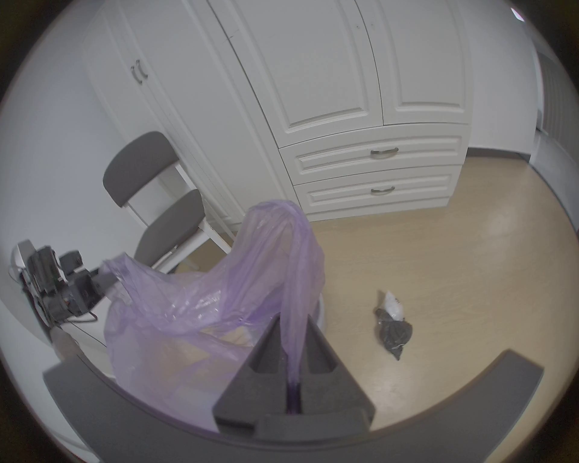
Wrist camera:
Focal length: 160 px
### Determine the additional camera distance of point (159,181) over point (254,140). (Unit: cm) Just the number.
21

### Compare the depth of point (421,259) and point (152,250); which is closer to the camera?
point (152,250)

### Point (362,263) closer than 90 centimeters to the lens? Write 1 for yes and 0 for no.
1

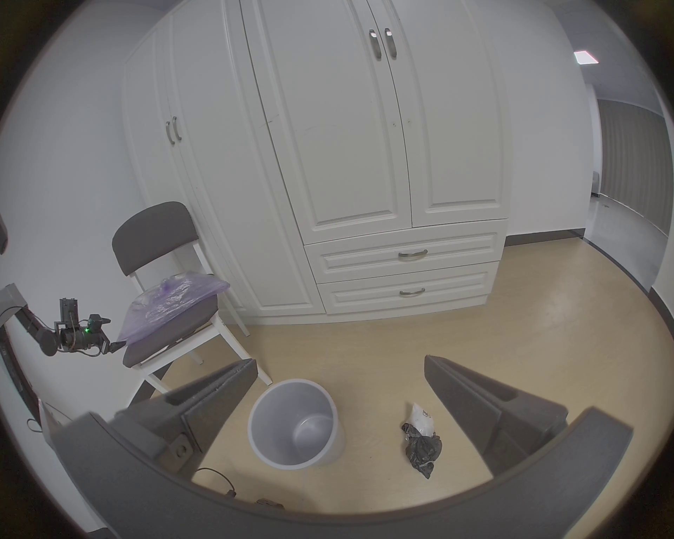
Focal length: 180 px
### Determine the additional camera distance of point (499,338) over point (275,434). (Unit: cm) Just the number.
18

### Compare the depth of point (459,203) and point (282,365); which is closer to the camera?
point (459,203)

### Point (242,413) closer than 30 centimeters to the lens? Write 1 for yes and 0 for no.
0

